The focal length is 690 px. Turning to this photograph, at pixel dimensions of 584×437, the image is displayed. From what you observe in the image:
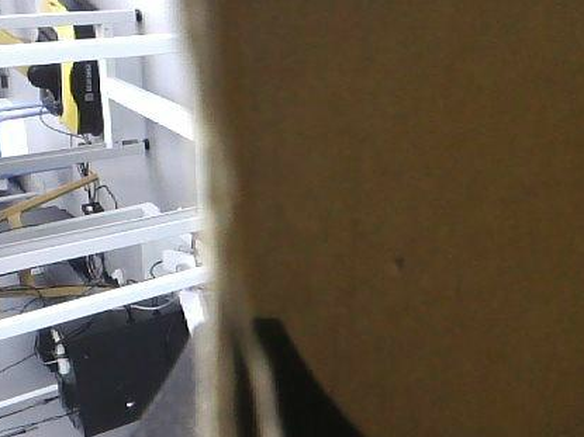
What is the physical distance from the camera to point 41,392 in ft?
9.043

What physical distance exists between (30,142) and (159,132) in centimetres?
116.5

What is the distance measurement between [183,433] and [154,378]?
2619 mm

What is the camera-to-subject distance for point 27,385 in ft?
8.945

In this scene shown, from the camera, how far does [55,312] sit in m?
2.207

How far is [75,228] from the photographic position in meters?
2.451

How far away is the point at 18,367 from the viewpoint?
8.878 ft

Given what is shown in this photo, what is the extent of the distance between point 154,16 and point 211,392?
2934mm

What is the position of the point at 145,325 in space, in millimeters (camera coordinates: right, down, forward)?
(-535, 392, 2528)

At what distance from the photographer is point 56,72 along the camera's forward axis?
3.553 metres

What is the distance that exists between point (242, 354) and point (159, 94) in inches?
118.22

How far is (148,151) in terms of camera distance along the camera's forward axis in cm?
331.2

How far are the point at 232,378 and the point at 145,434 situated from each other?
0.020 meters

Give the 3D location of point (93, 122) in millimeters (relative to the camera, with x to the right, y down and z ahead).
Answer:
(-1026, -496, 3514)

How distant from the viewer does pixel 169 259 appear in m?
2.766

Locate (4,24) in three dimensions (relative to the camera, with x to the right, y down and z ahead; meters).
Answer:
(-1.286, -0.873, 3.008)

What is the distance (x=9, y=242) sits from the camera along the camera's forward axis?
7.347 ft

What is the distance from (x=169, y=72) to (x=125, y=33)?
42.4 cm
